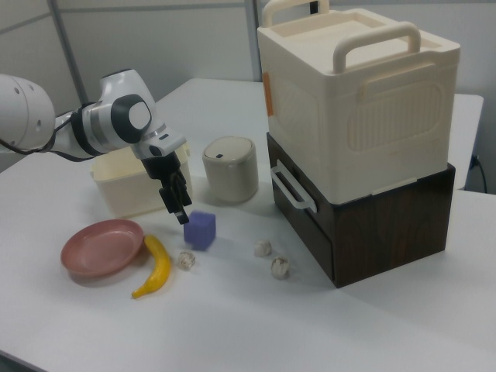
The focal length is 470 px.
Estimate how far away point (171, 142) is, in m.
0.945
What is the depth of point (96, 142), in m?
0.878
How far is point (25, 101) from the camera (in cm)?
64.2
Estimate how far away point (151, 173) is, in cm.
101.1
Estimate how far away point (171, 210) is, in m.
1.008
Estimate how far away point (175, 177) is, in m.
1.058
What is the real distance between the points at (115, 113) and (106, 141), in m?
0.056
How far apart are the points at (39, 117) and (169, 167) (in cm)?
37.3
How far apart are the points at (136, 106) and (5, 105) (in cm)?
30.1
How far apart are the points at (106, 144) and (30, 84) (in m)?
0.224
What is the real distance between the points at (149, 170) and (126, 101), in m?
0.181
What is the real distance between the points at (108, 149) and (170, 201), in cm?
17.5
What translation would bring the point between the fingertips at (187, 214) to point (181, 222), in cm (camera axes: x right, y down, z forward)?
-0.5, 1.6, -5.2
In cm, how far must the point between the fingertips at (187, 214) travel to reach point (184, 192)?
5.5
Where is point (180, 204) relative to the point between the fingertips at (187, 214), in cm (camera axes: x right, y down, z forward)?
-0.5, -2.6, -6.6
